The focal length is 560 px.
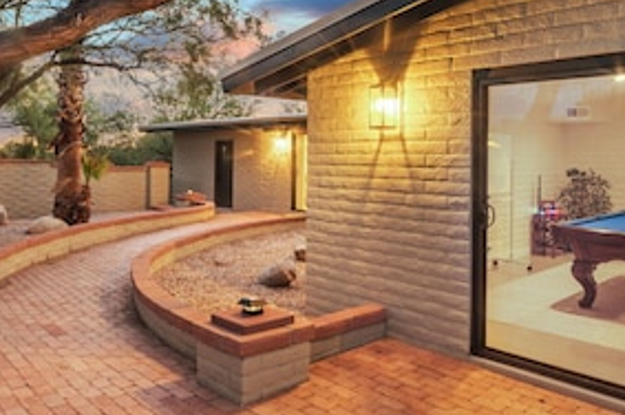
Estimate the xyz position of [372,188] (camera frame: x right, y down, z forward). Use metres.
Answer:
(0.60, -0.22, 5.47)

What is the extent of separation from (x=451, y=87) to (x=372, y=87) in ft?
2.92

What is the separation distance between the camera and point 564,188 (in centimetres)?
830

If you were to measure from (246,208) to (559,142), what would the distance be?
37.0 feet

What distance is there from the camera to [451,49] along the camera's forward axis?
184 inches

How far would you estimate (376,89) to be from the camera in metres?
5.29

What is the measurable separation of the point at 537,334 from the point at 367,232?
180 centimetres

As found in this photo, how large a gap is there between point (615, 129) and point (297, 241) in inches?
274

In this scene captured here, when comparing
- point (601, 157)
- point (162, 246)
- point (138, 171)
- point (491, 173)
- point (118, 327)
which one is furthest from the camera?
point (138, 171)

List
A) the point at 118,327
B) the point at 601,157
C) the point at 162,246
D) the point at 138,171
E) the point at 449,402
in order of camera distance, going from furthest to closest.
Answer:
the point at 138,171, the point at 162,246, the point at 601,157, the point at 118,327, the point at 449,402

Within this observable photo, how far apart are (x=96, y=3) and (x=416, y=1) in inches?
101

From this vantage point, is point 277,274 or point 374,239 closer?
point 374,239

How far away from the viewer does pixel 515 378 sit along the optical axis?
176 inches

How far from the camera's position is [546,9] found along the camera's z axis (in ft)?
13.2

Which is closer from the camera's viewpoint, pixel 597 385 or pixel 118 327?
pixel 597 385

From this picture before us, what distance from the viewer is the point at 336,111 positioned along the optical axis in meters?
5.79

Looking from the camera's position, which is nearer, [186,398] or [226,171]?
[186,398]

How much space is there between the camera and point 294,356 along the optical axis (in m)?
4.40

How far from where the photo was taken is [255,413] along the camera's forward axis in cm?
403

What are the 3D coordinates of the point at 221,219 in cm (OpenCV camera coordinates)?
(-222, 19, 1444)

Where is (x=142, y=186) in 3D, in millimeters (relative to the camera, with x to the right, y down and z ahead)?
(-5303, -814, 18183)

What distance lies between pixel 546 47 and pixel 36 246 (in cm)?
845

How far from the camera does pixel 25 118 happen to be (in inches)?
918
